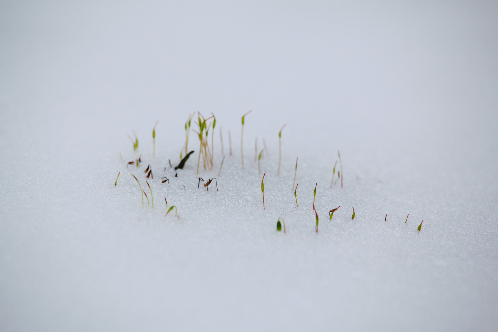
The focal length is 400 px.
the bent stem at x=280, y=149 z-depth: 5.1 inches
